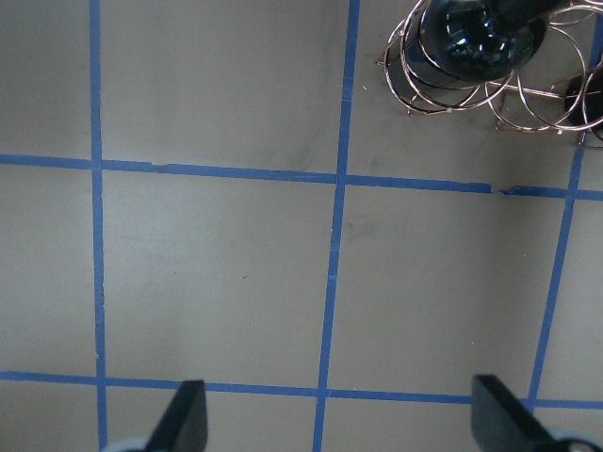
Quick check: how far is pixel (61,371) from pixel (22,369)? In mm, please.

44 mm

What's the distance from my viewpoint to pixel (181,67)? In mm, please.

418 mm

farther from camera: pixel (22,369) than pixel (461,44)? Write 1 for yes and 0 for no.

1

